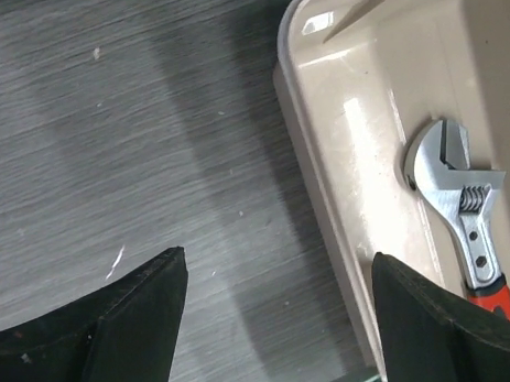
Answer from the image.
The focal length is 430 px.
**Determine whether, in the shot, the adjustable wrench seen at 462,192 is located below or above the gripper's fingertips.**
above

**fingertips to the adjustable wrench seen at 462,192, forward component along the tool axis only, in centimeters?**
10.8

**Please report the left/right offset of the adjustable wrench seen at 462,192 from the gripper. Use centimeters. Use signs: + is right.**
11.9

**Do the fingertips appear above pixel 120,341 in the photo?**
yes

